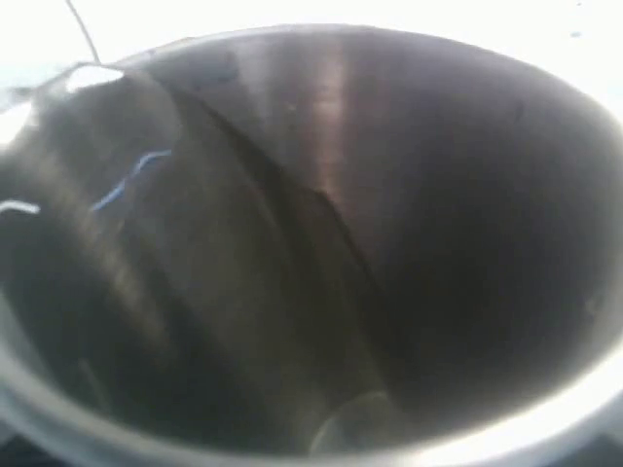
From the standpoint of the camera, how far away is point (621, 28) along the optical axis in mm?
489

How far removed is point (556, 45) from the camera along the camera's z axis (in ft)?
1.675

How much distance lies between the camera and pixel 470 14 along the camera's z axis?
1.803 feet
